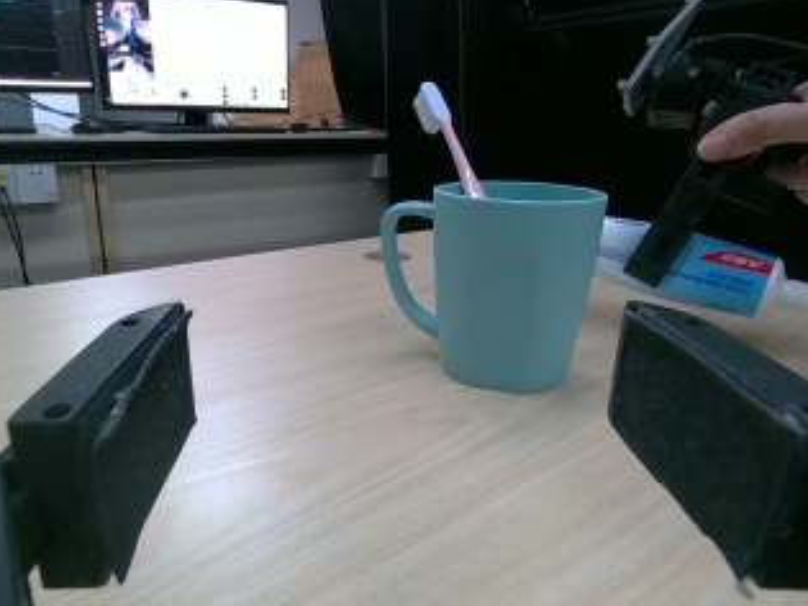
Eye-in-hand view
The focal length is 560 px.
Operator: Could you tell me whether the mug would fit into a gap 6cm wide? Answer yes or no.
Robot: No.
Operator: What's the 3D distance the toothbrush seen at [442, 124] to the mug seen at [506, 283]? Give it in cm. Roughly is fine.
Robot: 12cm.
Operator: Say the depth of the tube. Give it in cm. Roughly is fine.
Robot: 33cm.
Operator: The toothbrush — depth? Give it in cm. Roughly is fine.
Robot: 33cm.
